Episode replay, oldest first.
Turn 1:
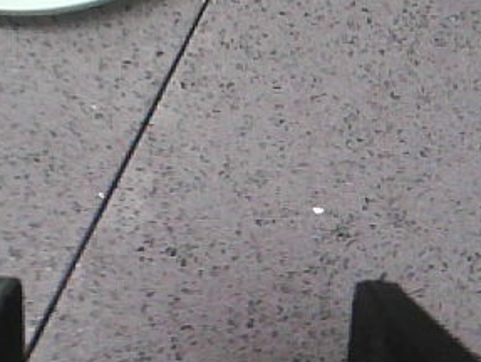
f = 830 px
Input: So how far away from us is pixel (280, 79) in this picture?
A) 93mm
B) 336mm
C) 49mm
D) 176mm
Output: B)
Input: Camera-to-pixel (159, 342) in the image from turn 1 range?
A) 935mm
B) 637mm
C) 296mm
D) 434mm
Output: C)
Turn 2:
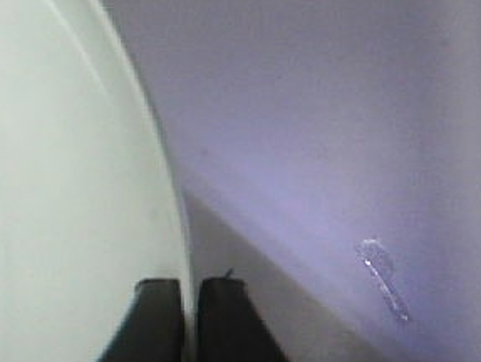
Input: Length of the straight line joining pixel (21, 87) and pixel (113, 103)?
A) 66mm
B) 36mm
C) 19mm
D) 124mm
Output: C)
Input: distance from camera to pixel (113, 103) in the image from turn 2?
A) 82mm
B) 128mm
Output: B)
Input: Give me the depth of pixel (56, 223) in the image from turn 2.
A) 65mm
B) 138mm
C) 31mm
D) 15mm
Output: B)
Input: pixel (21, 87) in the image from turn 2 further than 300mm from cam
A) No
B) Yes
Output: A)
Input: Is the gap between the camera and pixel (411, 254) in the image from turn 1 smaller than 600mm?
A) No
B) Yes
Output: B)
